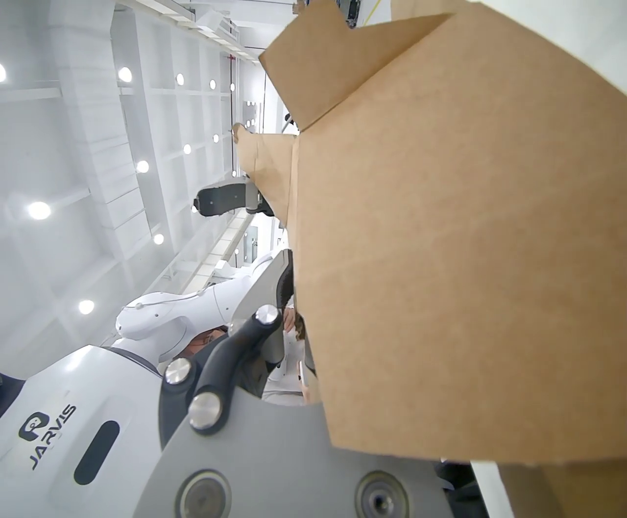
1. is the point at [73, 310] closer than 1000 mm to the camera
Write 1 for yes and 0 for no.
0
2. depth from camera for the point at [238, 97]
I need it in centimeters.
617 cm.
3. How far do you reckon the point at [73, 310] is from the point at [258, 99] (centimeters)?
603 cm.
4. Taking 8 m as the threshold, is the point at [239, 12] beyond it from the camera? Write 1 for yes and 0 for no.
0
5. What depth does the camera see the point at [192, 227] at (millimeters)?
5442 mm.
